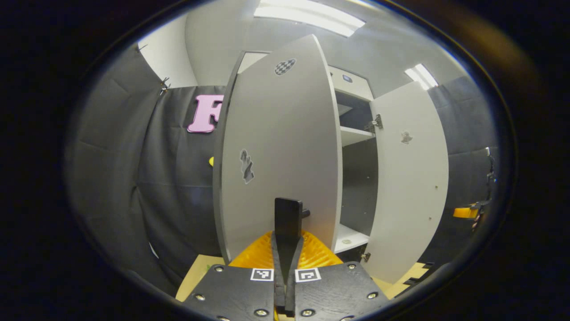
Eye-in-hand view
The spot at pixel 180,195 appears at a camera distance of 50.8 centimeters.
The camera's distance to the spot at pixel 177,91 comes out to 53.6 centimeters.
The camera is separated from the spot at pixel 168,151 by 50.8 centimeters.
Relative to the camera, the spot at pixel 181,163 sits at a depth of 52.5 centimeters.
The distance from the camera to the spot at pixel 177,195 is 50.2 centimeters.
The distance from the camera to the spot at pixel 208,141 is 57.2 centimeters.
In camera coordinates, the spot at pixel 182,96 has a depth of 55.0 centimeters.
